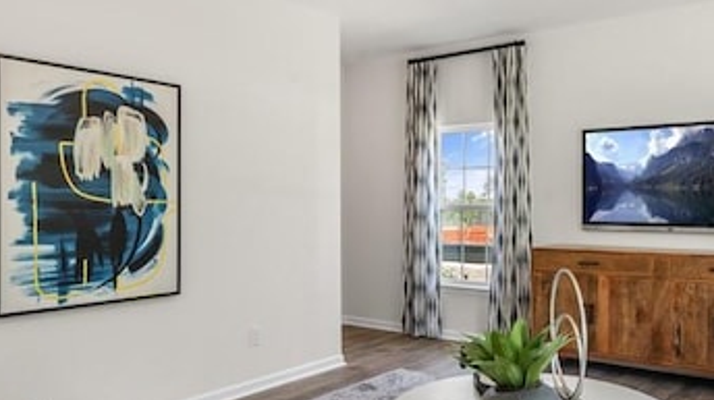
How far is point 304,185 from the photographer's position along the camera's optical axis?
463 centimetres

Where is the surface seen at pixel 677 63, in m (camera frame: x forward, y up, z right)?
(4.49, 0.95, 2.23)

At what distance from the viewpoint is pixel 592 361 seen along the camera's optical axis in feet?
14.8

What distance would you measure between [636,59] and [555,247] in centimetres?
148

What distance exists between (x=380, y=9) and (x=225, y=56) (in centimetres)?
119

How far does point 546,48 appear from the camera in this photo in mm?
5167

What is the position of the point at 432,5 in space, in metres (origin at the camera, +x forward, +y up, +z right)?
(4.60, 1.31, 0.53)

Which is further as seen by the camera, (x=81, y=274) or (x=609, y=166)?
(x=609, y=166)

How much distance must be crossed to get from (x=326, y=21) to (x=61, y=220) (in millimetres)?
2293

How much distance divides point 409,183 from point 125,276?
9.47ft

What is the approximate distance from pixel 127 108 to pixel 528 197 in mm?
3018

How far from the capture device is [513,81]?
208 inches

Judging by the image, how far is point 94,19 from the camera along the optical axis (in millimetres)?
3593

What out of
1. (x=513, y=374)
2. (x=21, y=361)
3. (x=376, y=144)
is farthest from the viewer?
(x=376, y=144)

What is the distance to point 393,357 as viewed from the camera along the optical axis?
504 centimetres

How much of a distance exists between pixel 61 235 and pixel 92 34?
3.32ft

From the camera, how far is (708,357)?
12.7 ft

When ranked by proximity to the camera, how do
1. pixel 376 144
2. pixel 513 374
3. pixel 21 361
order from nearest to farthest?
pixel 513 374, pixel 21 361, pixel 376 144

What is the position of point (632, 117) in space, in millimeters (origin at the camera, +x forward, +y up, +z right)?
(4711, 603, 2005)

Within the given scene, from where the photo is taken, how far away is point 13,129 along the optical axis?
3.25 m

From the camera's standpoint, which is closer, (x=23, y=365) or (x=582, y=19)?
(x=23, y=365)

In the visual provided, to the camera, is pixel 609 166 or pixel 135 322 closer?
pixel 135 322

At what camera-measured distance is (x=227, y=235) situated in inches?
164
